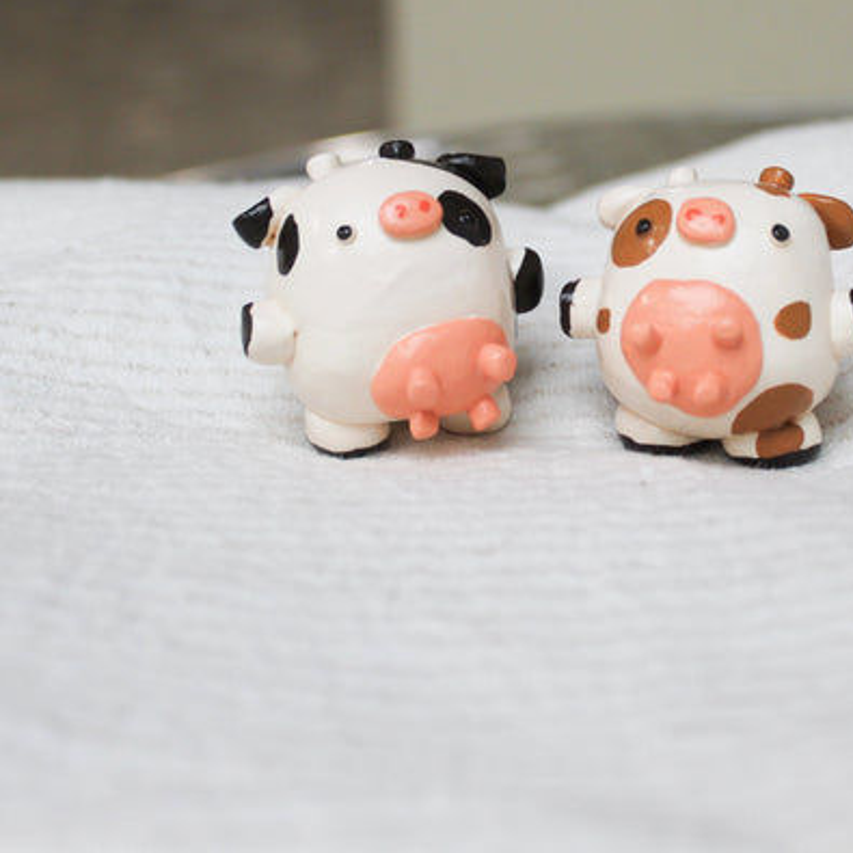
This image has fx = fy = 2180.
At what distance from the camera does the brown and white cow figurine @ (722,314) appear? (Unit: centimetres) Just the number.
31.4
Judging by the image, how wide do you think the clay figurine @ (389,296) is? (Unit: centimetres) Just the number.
4.4
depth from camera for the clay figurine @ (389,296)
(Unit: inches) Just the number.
12.5
